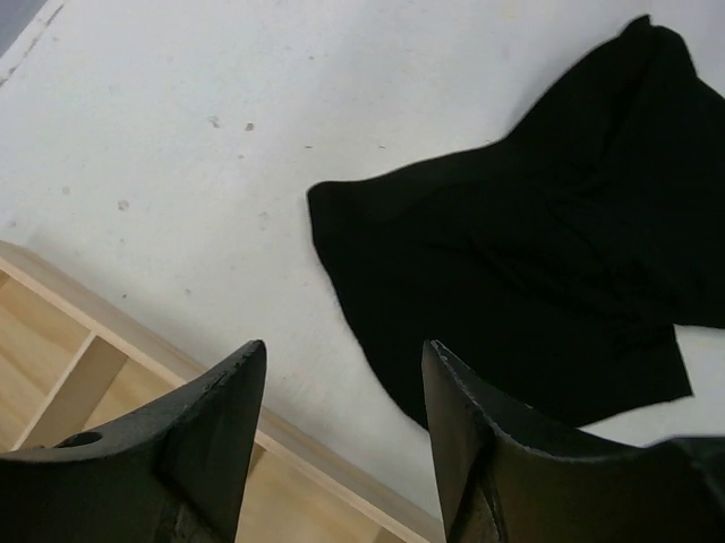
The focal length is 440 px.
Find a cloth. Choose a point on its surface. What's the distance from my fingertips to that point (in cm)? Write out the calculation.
Where the fingertips would meet: pixel (345, 348), depth ≈ 14.8 cm
Cloth: pixel (549, 251), depth ≈ 28.7 cm
Ahead = object depth − fingertip depth = 28.7 − 14.8 = 13.9 cm
Right of the fingertips ≈ 12.5 cm
Down from the fingertips ≈ -4.0 cm
Total distance = √(ahead² + right² + down²) = √(13.9² + 12.5² + (-4.0)²) = 19.1 cm
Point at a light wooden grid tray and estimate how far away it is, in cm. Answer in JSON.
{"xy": [79, 364], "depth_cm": 25.0}
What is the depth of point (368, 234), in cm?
30.1
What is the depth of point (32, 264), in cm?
28.6
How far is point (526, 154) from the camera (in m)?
0.305
